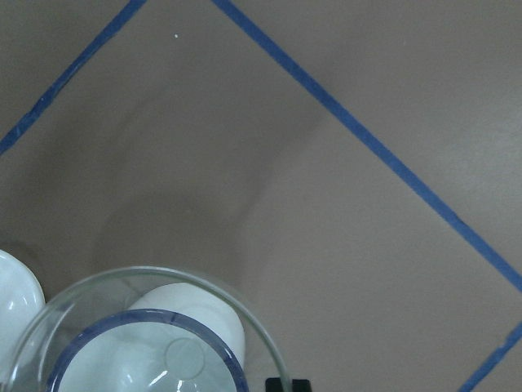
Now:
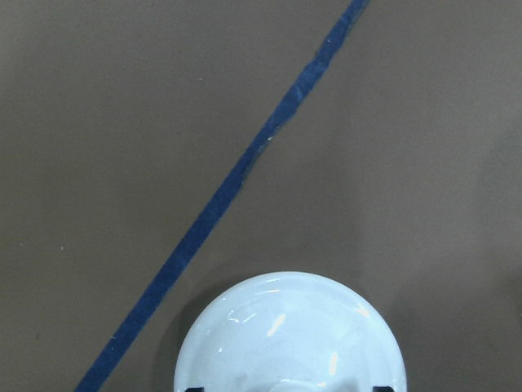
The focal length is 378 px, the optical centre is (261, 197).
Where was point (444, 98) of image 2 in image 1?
[109, 148]
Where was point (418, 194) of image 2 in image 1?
[83, 208]
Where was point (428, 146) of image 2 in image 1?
[94, 178]
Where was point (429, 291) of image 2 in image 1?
[82, 270]
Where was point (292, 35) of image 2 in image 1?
[16, 96]
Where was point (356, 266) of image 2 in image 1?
[38, 249]
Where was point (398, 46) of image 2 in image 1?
[84, 111]
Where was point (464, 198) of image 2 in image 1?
[113, 214]
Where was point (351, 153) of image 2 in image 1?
[44, 176]
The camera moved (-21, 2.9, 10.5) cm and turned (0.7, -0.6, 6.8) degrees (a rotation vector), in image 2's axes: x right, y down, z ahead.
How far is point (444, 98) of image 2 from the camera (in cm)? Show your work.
In image 1: (109, 148)
Lens distortion: small
Without the rotation = (109, 148) rotated by (-0.7, 0.6, -6.8) degrees = (109, 171)
Parallax in x = 109 - 444 = -335 px
Pixels from centre = 109 - 261 = -152 px
Depth = (focal length * move right - pixels from centre * move ahead) / parallax = (378 * (-21) - (-152) * 10.5) / (-335) = (-7938 - (-1596)) / (-335) = -6342 / (-335) = 18.9 cm
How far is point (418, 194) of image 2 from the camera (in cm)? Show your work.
In image 1: (83, 208)
Lens distortion: small
Without the rotation = (83, 208) rotated by (-0.7, 0.6, -6.8) degrees = (90, 233)
Parallax in x = 90 - 418 = -328 px
Pixels from centre = 90 - 261 = -171 px
Depth = (focal length * move right - pixels from centre * move ahead) / parallax = (378 * (-21) - (-171) * 10.5) / (-328) = (-7938 - (-1795.5)) / (-328) = -6142.5 / (-328) = 18.7 cm
